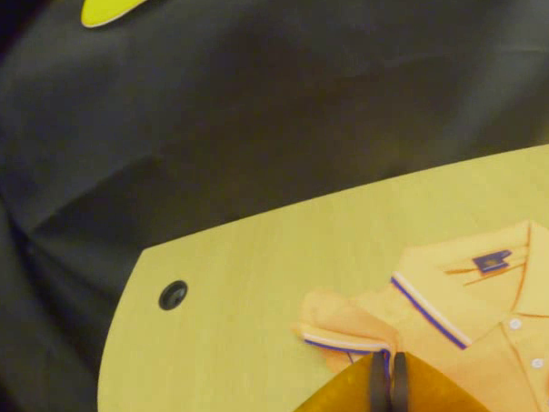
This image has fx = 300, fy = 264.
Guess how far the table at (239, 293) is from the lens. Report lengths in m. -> I'd estimate 0.344 meters.
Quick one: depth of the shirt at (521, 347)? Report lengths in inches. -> About 5.3 inches from the camera.
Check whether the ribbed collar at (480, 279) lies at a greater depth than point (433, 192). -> no
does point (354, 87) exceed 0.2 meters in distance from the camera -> yes
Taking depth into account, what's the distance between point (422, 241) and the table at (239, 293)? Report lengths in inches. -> That's roughly 9.1 inches.
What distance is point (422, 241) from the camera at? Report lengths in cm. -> Somewhere near 29.6 centimeters.
